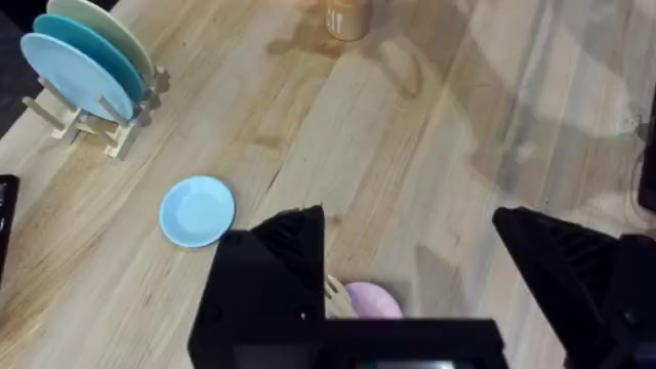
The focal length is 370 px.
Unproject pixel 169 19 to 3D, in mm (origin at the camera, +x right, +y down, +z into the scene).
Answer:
(-209, -227, 503)

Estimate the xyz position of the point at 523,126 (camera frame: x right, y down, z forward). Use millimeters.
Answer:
(238, -74, 448)

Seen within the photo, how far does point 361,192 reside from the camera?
41.8 centimetres

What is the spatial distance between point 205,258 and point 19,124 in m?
0.29

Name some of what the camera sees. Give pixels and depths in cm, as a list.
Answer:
- plate (374, 300): 37.0 cm

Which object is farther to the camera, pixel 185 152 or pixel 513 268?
pixel 185 152

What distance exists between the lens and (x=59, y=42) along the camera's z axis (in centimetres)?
33.9

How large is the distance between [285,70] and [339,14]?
9.4 centimetres

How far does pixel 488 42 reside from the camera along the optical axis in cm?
49.2

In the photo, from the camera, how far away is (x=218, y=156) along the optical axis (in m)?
0.43

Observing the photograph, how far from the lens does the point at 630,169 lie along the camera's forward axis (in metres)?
0.43

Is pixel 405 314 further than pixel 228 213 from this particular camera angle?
No

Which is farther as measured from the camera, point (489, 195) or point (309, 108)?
point (309, 108)

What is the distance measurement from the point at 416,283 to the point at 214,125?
292 mm

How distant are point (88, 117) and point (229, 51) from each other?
18.5 cm

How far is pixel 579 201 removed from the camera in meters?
0.41

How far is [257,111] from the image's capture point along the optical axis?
45.4 cm

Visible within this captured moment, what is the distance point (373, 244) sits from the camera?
15.64 inches
